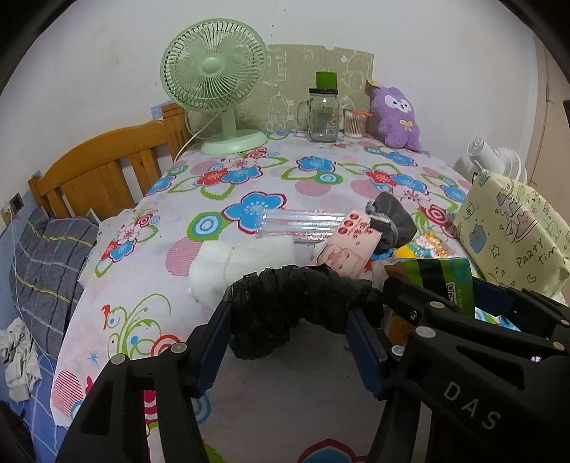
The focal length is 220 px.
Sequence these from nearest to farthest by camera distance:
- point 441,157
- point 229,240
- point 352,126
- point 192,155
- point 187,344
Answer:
1. point 187,344
2. point 229,240
3. point 192,155
4. point 352,126
5. point 441,157

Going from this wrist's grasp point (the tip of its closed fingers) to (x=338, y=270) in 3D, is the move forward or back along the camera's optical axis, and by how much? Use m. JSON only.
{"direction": "forward", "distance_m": 0.034}

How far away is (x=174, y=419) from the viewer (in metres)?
0.039

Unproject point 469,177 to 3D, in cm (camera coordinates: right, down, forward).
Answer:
(83.0, -32.7, 70.1)

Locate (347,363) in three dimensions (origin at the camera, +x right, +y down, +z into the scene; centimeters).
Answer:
(4.2, 8.0, 13.5)

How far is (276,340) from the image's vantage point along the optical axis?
0.386 ft

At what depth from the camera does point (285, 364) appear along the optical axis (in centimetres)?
13.6

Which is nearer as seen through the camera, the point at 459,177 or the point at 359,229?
the point at 359,229

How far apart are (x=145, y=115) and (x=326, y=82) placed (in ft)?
1.779

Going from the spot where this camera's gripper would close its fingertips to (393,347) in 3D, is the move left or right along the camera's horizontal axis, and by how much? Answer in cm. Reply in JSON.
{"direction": "right", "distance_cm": 3.9}

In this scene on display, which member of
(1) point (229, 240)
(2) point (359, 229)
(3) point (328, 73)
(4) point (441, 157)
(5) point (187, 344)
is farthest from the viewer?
(4) point (441, 157)

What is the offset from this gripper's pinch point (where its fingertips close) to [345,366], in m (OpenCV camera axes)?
(0.041, 0.047, 0.003)

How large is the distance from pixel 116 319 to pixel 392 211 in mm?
296

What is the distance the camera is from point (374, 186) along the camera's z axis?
0.319 meters

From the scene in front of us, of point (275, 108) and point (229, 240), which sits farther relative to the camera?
point (275, 108)

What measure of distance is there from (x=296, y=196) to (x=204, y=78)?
0.297 meters

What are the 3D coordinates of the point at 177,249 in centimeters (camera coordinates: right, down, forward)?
(-12.2, 0.1, 22.3)

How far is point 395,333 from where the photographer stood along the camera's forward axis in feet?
0.347

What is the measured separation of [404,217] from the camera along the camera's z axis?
20.5cm

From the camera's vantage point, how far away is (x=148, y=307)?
0.168 meters

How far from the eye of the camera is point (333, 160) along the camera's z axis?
0.399 metres

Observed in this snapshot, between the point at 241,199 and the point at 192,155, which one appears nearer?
the point at 241,199

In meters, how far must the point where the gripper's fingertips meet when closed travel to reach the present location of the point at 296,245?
0.101

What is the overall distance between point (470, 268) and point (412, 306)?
0.249ft

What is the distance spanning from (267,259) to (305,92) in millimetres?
577

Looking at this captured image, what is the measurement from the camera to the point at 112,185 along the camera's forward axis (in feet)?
1.931

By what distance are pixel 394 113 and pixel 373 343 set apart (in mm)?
617
